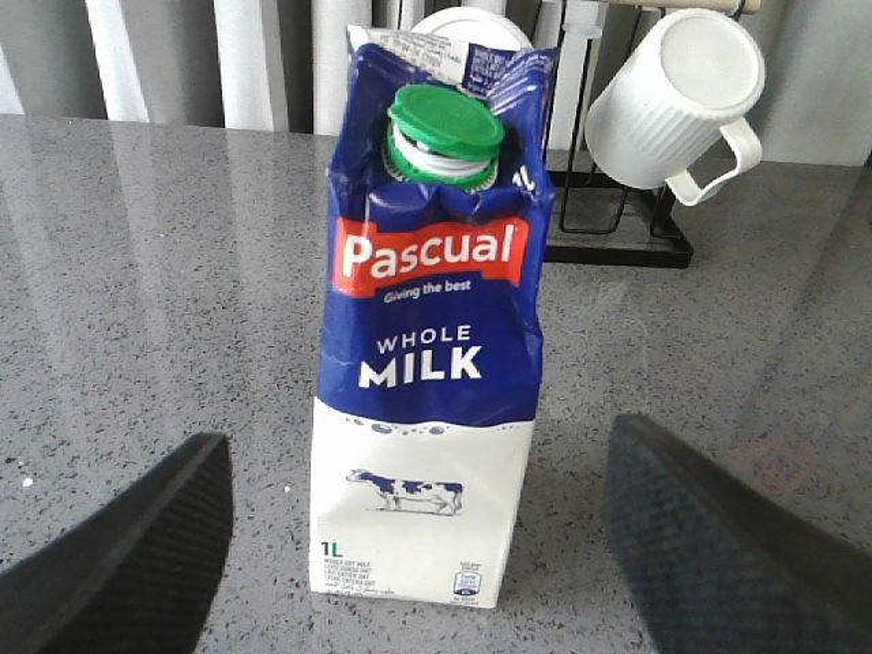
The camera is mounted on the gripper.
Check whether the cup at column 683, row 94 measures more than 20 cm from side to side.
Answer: No.
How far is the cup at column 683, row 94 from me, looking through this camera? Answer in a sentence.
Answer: I'd say 39.1 cm.
